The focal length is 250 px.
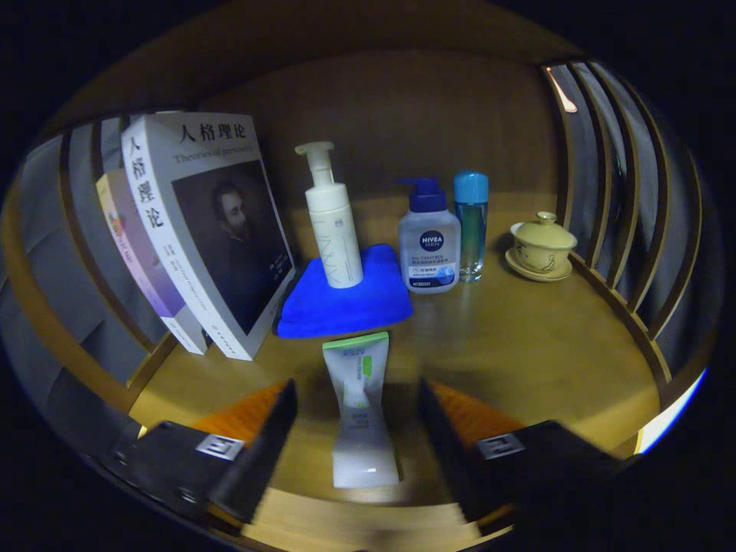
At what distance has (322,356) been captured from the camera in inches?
8.21

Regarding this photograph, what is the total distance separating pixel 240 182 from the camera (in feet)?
0.705

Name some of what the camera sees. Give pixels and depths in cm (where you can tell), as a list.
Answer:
- tube (361, 410)
- blue cloth (344, 303): 23.7 cm

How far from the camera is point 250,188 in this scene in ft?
0.763

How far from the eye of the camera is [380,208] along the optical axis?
325 millimetres

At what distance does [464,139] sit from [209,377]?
421mm

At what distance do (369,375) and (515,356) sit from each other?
0.396ft

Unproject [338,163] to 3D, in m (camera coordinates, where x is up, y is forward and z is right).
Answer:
(0.166, 0.292, -0.037)

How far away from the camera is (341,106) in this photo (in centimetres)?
24.4

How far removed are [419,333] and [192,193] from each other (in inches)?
9.31

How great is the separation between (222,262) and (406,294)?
171mm

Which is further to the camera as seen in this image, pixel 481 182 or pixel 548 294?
pixel 548 294

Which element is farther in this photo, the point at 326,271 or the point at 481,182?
the point at 326,271

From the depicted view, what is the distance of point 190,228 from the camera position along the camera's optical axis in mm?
153

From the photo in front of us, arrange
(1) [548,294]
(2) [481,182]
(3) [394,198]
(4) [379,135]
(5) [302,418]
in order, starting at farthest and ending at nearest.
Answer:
(3) [394,198] > (4) [379,135] > (1) [548,294] > (2) [481,182] > (5) [302,418]

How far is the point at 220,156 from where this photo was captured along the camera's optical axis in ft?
0.586

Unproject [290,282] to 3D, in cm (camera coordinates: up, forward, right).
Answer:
(-0.9, 31.1, -9.8)

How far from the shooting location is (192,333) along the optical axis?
0.693 feet
